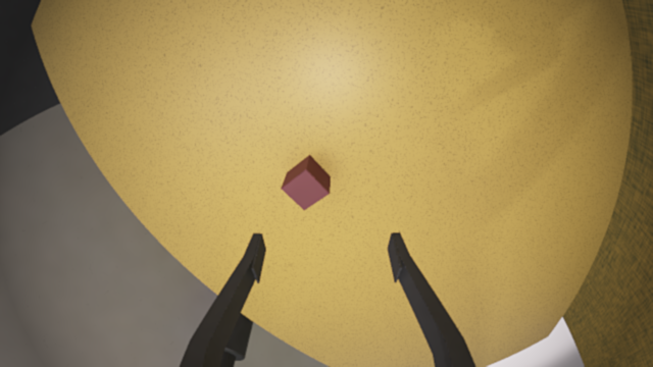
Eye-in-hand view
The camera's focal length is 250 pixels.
Does the cube @ (306, 182) lie farther from the camera than the spot at pixel (88, 212)?
Answer: Nope.
What's the range from the camera to the spot at pixel (504, 39)? Use cm.
Answer: Roughly 12.7cm.
What's the depth to the spot at pixel (177, 134)? Use cm.
Answer: Roughly 17.9cm.
